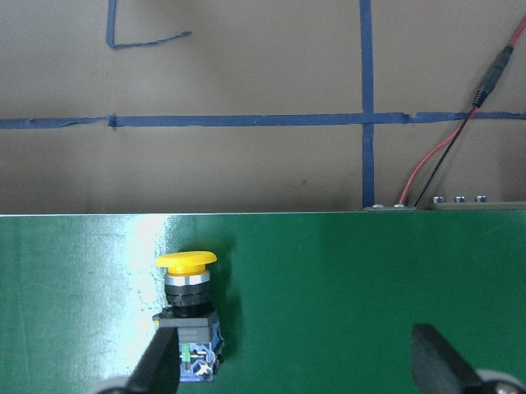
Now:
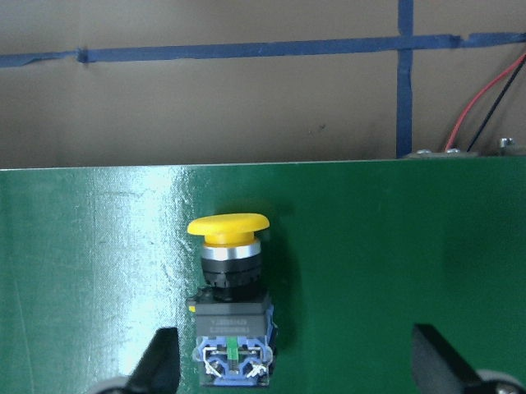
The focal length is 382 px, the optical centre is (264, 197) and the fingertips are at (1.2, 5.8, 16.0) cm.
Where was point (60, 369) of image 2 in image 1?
[52, 375]
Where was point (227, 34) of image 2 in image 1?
[229, 108]
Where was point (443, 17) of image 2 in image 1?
[396, 99]
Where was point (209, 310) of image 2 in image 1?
[169, 323]
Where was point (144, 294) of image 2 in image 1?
[122, 313]
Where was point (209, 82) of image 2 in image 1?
[213, 145]
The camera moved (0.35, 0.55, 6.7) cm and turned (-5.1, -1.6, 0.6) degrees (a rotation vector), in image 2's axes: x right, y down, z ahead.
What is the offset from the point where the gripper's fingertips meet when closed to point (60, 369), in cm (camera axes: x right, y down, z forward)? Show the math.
Same point in image 1: (52, 375)
Lens distortion: small
Without the rotation = (52, 375) rotated by (5.1, 1.6, -0.6) degrees = (75, 335)
Shift in y = 335 - 369 = -34 px
Pixels from centre = 335 - 197 = 138 px
Depth = (focal length * move down - pixels from centre * move ahead) / shift = (382 * 0.55 - 138 * 6.7) / (-34) = (210.1 - 924.6) / (-34) = -714.5 / (-34) = 21.0 cm
Right of the camera: about -11.3 cm
Down from the camera: about 9.6 cm
From the fingertips = (right, down, depth) - fingertips = (-11.3, 9.6, 21.0) - (1.2, 5.8, 16.0) = (-12.5, 3.8, 5.0) cm
Is that point where the fingertips would close? no
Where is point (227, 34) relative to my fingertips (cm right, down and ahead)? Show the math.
Same point in image 1: (229, 108)
Lens distortion: small
Without the rotation = (229, 108) rotated by (5.1, 1.6, -0.6) degrees = (238, 72)
Shift in y = 72 - 34 = 38 px
Pixels from centre = 72 - 197 = -125 px
Depth = (focal length * move down - pixels from centre * move ahead) / shift = (382 * 0.55 - (-125) * 6.7) / 38 = (210.1 - (-837.5)) / 38 = 1047.6 / 38 = 27.6 cm
Right of the camera = (x - centre x) * depth / focal length = (227 - 264) * 27.6 / 382 = -2.7 cm
Down from the camera = (y - centre y) * depth / focal length = (34 - 197) * 27.6 / 382 = -11.8 cm
From the fingertips = (right, down, depth) - fingertips = (-2.7, -11.8, 27.6) - (1.2, 5.8, 16.0) = (-3.9, -17.6, 11.6) cm
Is that point where the fingertips would close? no
